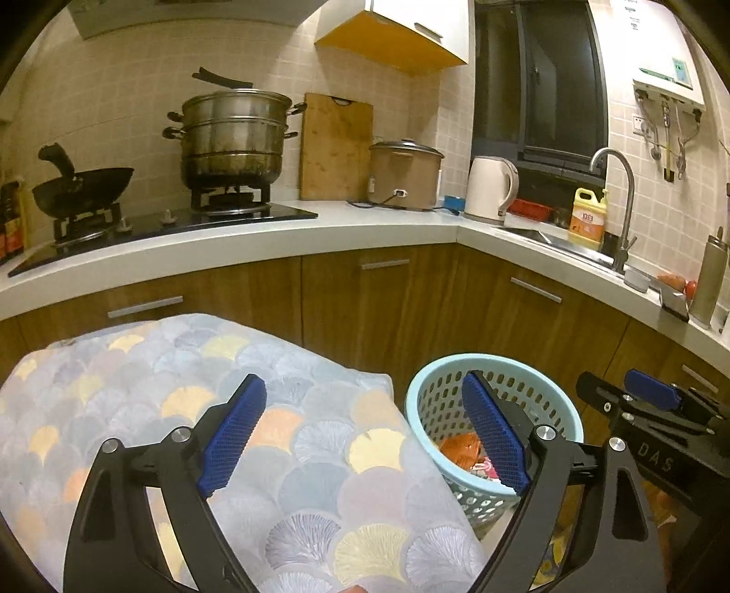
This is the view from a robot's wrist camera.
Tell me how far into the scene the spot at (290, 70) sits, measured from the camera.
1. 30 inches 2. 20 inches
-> 1
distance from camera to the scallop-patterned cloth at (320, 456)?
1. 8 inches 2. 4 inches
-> 1
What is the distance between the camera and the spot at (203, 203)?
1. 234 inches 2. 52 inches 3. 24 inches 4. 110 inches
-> 3
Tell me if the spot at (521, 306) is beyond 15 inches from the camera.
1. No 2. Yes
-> 2
